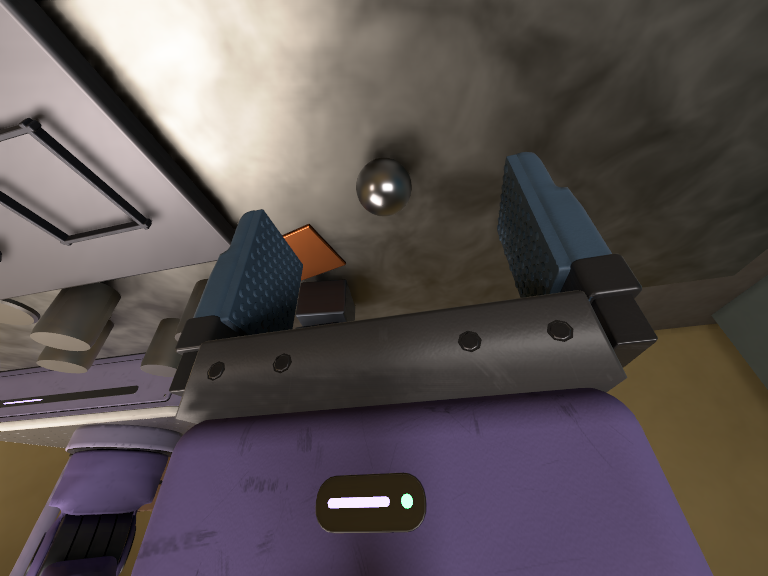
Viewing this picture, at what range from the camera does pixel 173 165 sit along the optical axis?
234 mm

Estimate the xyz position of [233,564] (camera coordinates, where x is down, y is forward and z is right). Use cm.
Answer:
(4.6, 4.9, -2.5)

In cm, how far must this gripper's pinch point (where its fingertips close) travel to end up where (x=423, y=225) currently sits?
18.3

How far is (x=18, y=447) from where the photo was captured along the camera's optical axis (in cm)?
199.1

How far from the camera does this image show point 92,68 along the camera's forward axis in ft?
0.603

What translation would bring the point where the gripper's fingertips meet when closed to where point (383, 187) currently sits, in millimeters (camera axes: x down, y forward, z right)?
(-44, 89, -1)

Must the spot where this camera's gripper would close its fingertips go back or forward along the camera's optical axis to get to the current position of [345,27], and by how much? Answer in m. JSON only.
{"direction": "forward", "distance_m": 0.046}

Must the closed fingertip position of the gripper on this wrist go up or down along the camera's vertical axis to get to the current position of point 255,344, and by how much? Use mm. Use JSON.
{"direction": "down", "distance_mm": 44}

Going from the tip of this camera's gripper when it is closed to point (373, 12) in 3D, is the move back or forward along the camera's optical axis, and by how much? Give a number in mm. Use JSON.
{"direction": "forward", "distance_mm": 41}

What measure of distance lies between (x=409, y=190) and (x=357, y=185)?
0.041 meters

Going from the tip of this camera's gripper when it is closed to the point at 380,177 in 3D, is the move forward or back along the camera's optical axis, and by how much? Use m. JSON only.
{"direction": "forward", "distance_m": 0.088}

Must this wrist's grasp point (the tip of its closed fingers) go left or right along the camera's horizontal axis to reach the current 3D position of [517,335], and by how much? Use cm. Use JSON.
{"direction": "right", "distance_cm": 2.6}

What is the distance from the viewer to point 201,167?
0.244 metres

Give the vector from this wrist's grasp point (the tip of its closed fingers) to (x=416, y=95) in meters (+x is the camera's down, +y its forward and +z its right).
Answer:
(-0.104, 0.076, 0.021)

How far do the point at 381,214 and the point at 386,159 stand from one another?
4.1 centimetres

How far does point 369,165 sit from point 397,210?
0.130ft

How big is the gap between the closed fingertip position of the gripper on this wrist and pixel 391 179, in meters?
0.102

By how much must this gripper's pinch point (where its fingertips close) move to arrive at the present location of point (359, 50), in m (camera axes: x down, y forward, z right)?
(-0.118, 0.055, -0.016)

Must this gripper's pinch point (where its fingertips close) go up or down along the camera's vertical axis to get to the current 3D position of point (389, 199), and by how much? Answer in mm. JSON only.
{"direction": "up", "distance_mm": 37}

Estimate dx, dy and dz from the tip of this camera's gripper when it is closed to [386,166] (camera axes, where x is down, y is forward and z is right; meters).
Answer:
(-0.060, 0.090, 0.001)
